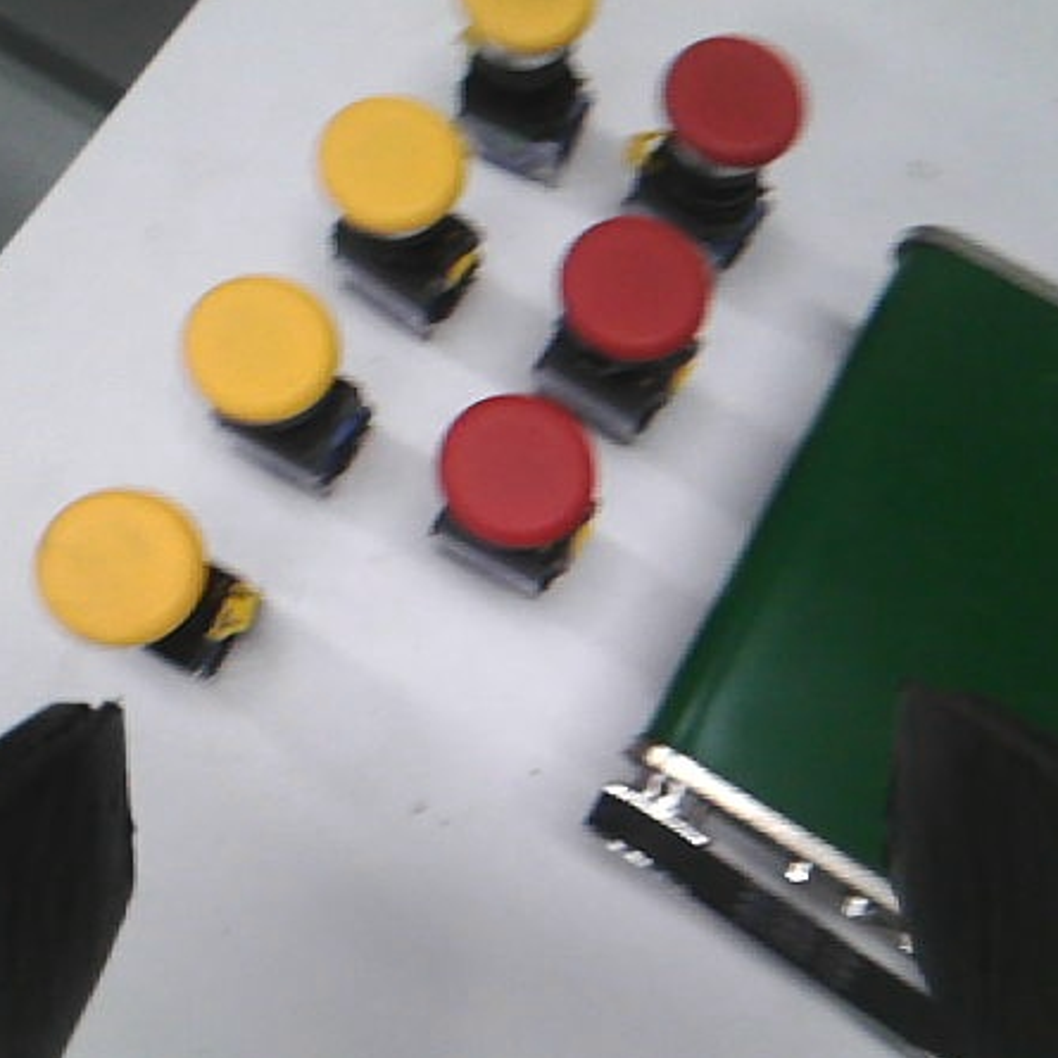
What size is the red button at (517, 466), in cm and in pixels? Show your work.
Real span ≈ 3.7 cm
Endpoints: (517, 395), (517, 548)
Apparent span = 548 - 395 = 153 px
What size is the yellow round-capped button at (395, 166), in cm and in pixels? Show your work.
Real span ≈ 3.7 cm
Endpoints: (319, 166), (467, 166)
Apparent span = 467 - 319 = 148 px
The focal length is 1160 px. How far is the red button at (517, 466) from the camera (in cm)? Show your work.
Distance = focal length · real span / apparent span = 1160 · 3.7 / 153 = 28.1 cm
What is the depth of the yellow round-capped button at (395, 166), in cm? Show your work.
Distance = focal length · real span / apparent span = 1160 · 3.7 / 148 = 29.0 cm
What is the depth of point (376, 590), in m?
0.339
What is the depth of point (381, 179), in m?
0.291
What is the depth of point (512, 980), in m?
0.313
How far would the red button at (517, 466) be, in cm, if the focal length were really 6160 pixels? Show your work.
Distance = focal length · real span / apparent span = 6160 · 3.7 / 153 = 149.0 cm
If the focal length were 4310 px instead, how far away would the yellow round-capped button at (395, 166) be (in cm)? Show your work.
Distance = focal length · real span / apparent span = 4310 · 3.7 / 148 = 107.8 cm
